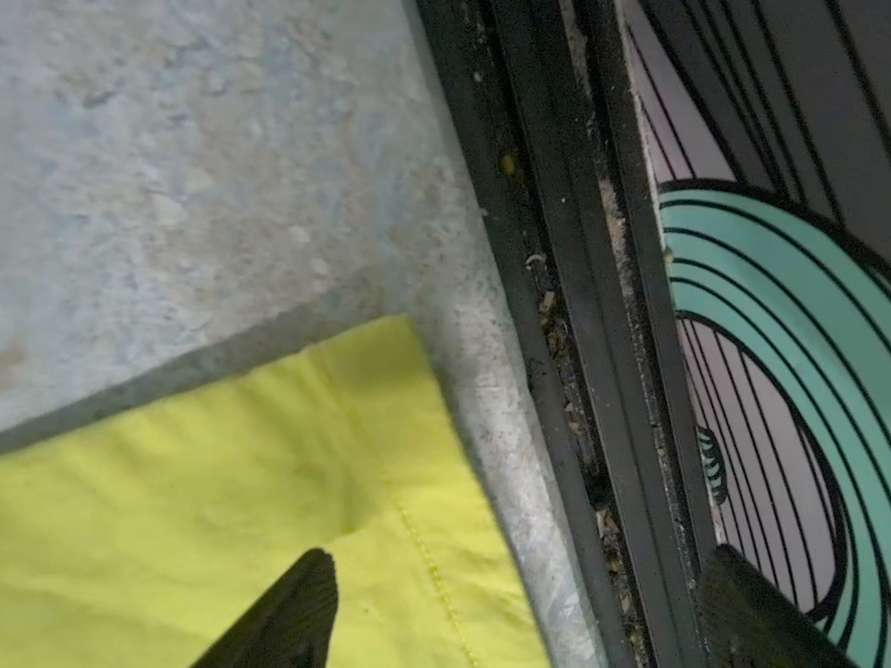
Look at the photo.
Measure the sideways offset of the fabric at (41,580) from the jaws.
left: 95 mm
